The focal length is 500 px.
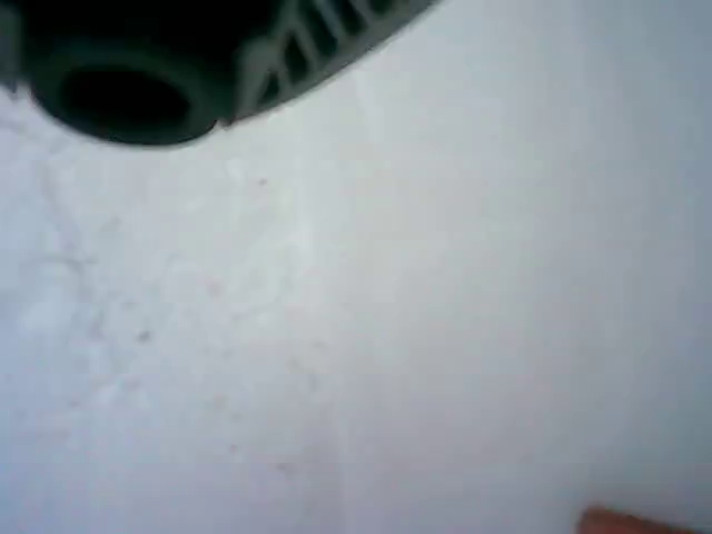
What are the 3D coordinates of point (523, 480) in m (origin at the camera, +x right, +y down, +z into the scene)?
(0.078, 0.107, 0.254)

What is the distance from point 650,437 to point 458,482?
0.10m

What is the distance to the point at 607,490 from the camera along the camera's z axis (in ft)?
0.83

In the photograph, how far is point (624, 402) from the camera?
0.825 ft

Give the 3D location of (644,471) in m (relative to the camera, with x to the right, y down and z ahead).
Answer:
(0.140, 0.103, 0.254)

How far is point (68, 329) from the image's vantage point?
0.25m

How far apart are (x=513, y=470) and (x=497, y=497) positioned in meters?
0.02

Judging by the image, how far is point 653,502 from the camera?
0.26m

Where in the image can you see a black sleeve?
(124, 96)

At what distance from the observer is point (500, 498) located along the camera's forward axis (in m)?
0.25

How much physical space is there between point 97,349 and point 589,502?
0.26 metres

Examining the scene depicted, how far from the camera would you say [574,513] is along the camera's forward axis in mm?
255

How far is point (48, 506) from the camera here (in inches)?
9.96

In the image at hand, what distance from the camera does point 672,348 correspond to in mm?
249
